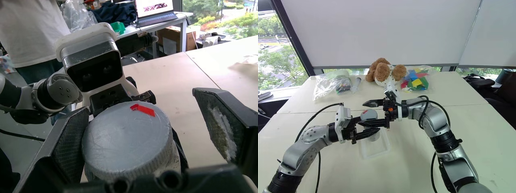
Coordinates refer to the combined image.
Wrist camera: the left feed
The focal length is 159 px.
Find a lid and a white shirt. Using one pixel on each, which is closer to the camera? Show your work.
Lid: pixel (127, 140), depth ≈ 8.2 cm
White shirt: pixel (34, 32), depth ≈ 88.9 cm
Compare the depths: 8.2 < 88.9
Answer: lid
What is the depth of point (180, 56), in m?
0.63
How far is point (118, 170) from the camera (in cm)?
7.1
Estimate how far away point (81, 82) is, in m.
0.13
